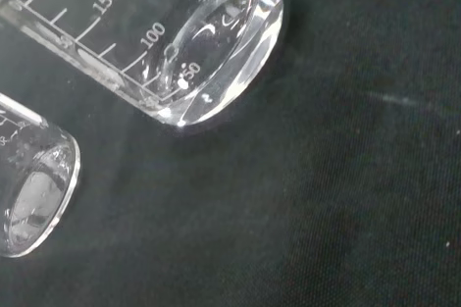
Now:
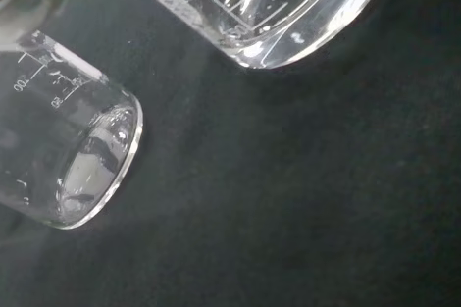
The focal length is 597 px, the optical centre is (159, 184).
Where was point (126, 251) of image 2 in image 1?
[65, 279]
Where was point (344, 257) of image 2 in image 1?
[227, 290]
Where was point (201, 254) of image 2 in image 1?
[125, 284]
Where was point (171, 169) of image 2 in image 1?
[103, 207]
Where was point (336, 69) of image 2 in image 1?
[229, 133]
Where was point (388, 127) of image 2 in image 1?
[261, 187]
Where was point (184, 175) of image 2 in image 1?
[114, 213]
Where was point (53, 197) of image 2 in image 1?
[1, 229]
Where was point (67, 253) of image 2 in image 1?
[15, 279]
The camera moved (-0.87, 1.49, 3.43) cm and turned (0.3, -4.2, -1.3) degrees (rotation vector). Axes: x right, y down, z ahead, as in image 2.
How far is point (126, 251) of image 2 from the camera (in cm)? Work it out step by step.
Same point in image 1: (65, 279)
Lens distortion: small
Without the rotation = (65, 279) rotated by (-0.3, 4.2, 1.3) degrees = (107, 280)
Parallax in y = 280 - 251 = 29 px
Pixels from centre = 280 - 184 = 96 px
Depth = (focal length × move down - pixels from centre × move ahead) / parallax = (597 × 1.49 - 96 × 3.43) / 29 = (889.53 - 329.28) / 29 = 560.25 / 29 = 19.3 cm
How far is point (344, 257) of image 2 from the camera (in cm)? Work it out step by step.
Same point in image 1: (227, 290)
Lens distortion: small
Without the rotation = (227, 290) rotated by (-0.3, 4.2, 1.3) degrees = (269, 296)
Parallax in x = 269 - 344 = -75 px
Pixels from centre = 269 - 159 = 110 px
Depth = (focal length × move right - pixels from centre × move ahead) / parallax = (597 × (-0.87) - 110 × 3.43) / (-75) = (-519.39 - 377.3) / (-75) = -896.69 / (-75) = 12.0 cm
